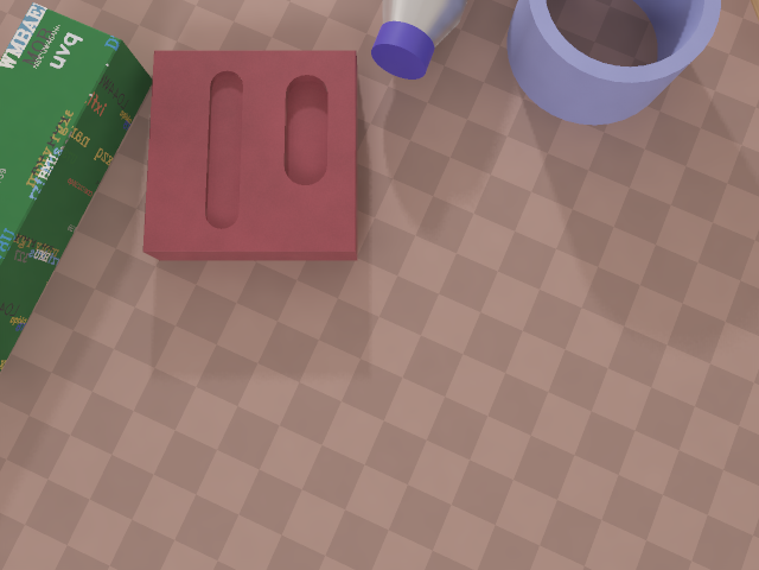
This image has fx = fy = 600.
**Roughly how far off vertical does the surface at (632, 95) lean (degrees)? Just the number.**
0

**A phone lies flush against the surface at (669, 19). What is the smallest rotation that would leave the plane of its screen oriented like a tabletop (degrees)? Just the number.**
90

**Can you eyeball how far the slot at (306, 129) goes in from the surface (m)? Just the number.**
0.007

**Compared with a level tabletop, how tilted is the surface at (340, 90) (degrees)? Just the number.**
0

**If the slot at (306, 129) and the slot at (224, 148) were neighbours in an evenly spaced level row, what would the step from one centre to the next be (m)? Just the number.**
0.042

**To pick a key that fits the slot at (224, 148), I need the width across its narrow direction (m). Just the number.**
0.017

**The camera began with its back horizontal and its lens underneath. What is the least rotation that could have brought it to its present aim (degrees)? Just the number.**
8

